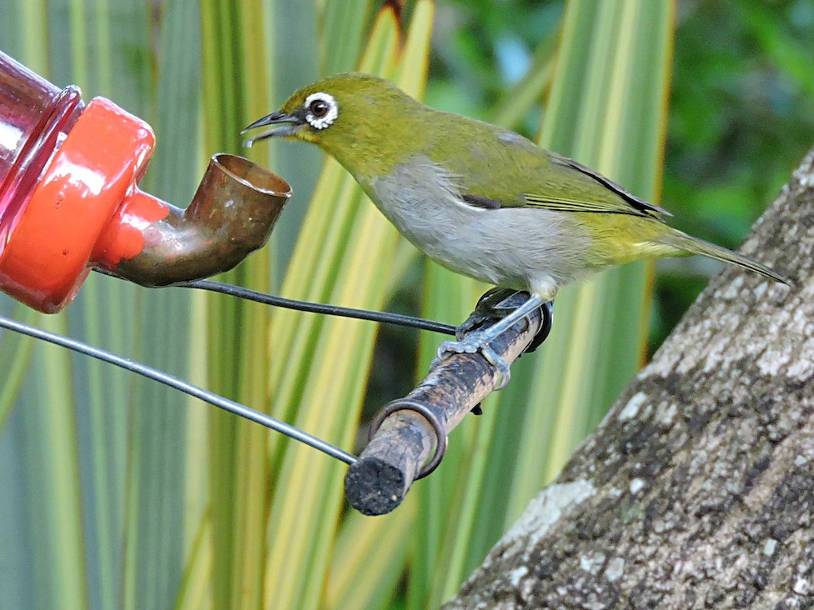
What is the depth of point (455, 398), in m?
2.732
